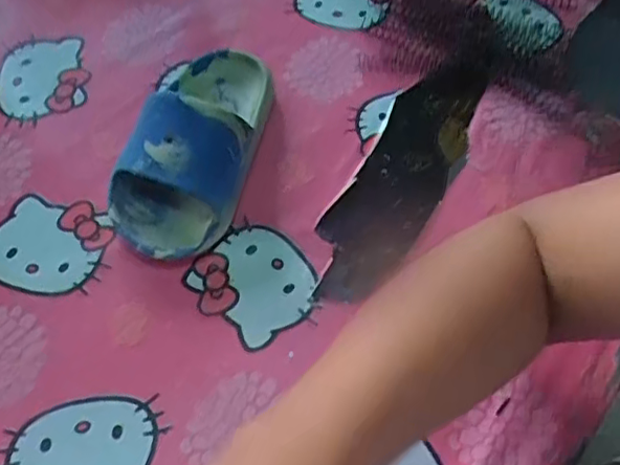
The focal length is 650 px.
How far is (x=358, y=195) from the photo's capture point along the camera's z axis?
18.16 inches

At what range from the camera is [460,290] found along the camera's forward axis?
11.82 inches

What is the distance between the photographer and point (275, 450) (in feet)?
0.682

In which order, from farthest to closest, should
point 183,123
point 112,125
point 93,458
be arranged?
point 112,125, point 183,123, point 93,458

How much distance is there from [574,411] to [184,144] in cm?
28.7

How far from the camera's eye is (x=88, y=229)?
442 mm

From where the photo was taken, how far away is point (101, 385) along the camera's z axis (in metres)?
0.387

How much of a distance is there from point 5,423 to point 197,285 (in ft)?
0.449

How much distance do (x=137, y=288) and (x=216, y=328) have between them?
59 millimetres

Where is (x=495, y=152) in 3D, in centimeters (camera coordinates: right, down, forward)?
(13.6, -5.8, 47.2)

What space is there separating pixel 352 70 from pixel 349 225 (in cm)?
14.2

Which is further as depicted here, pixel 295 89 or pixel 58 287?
pixel 295 89

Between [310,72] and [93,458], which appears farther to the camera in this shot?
[310,72]

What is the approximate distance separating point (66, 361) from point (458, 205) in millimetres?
277

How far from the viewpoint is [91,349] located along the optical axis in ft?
1.303

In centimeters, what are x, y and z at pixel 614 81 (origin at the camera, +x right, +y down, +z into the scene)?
(25.9, -12.9, 55.0)

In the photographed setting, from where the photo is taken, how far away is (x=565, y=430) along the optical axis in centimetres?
37.0

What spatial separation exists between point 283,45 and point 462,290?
0.301 metres

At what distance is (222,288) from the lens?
1.379ft

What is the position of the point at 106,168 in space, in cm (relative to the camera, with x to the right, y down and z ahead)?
(-14.4, -4.6, 45.7)

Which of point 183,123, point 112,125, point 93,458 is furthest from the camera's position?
point 112,125

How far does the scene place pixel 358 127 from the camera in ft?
1.605

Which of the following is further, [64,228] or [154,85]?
[154,85]
